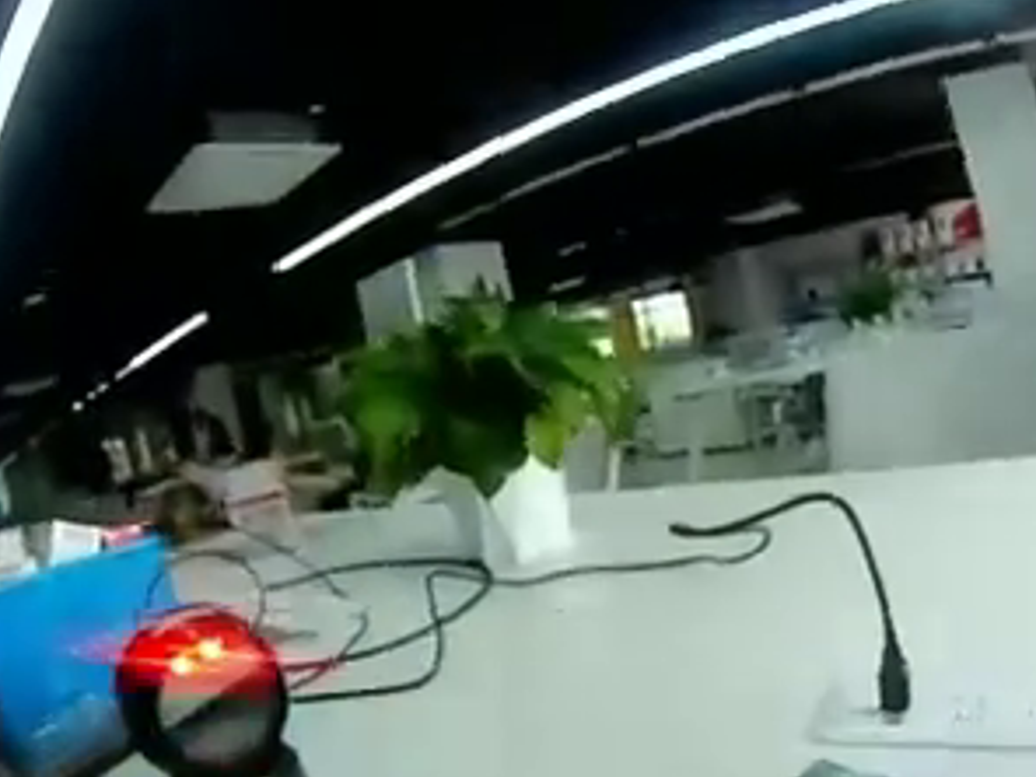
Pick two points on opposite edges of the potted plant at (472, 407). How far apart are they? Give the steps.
Real size ≈ 23.6 cm
Opposite edges: (365, 351), (560, 454)
Size in pixels = √((560 - 365)² + (454 - 351)²) = 221 px
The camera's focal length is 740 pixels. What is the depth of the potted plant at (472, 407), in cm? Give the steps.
Depth = focal length × real size / size in pixels = 740 × 23.6 / 221 = 79.0 cm
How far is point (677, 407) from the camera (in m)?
4.558
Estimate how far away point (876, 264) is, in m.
5.038
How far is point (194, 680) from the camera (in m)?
0.319
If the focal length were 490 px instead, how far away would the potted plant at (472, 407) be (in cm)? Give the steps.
Depth = focal length × real size / size in pixels = 490 × 23.6 / 221 = 52.3 cm
